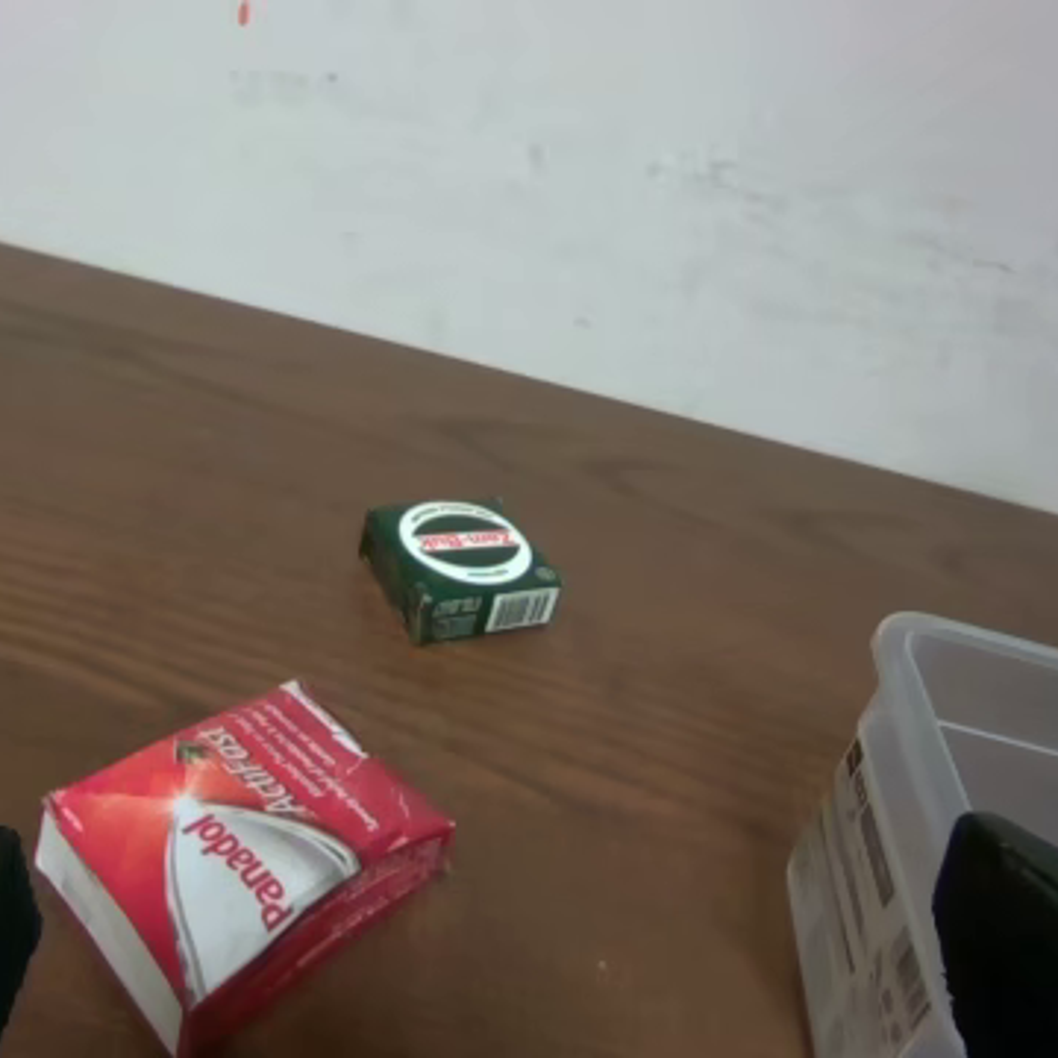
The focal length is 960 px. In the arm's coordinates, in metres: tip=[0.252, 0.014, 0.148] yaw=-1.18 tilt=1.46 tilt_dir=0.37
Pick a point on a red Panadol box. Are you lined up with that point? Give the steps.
Red Panadol box: pixel (230, 850)
Where the gripper would land, going straight down: below the picture
Gap right in the picture ≈ -0.029 m
Gap up in the picture ≈ 0.095 m
Picture right, in the arm's axes = (cos(yaw), sin(yaw)) = (cos(-1.18), sin(-1.18)) = (0.381, -0.925)
Picture up, in the arm's axes = (-sin(yaw), cos(yaw)) = (0.925, 0.381)
Move = gap right × picture right + gap up × picture up = -0.029 × (0.381, -0.925) + 0.095 × (0.925, 0.381) = (0.077, 0.063) m
New position = tip + move = (0.252, 0.014) + (0.077, 0.063) = (0.329, 0.077) m
Distance to move = √(0.077² + 0.063²) = 0.099 m
Lined up (within 0.02 m)? 0.099 ≥ 0.02, so no
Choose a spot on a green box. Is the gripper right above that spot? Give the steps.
Green box: pixel (465, 574)
Where the gripper would land, going straight down: below the picture
Gap right in the picture ≈ 0.033 m
Gap up in the picture ≈ 0.245 m
Picture right, in the arm's axes = (cos(yaw), sin(yaw)) = (cos(-1.18), sin(-1.18)) = (0.381, -0.925)
Picture up, in the arm's axes = (-sin(yaw), cos(yaw)) = (0.925, 0.381)
Move = gap right × picture right + gap up × picture up = 0.033 × (0.381, -0.925) + 0.245 × (0.925, 0.381) = (0.239, 0.063) m
New position = tip + move = (0.252, 0.014) + (0.239, 0.063) = (0.491, 0.077) m
Distance to move = √(0.239² + 0.063²) = 0.247 m
Lined up (within 0.02 m)? 0.247 ≥ 0.02, so no
